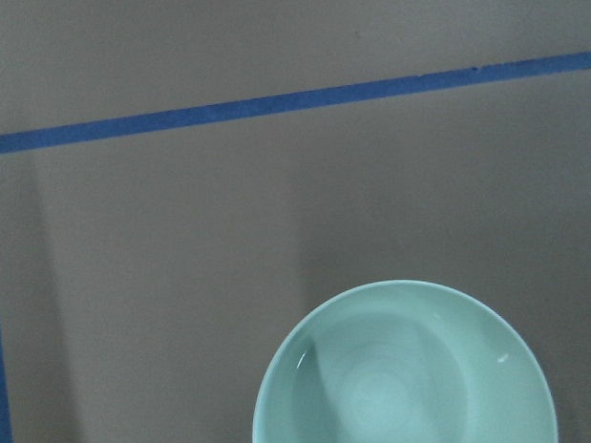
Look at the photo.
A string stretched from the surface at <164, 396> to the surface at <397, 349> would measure 4 inches.
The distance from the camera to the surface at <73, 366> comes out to 8 inches.
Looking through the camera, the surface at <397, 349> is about 8 inches away.
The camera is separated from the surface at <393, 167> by 9 inches.
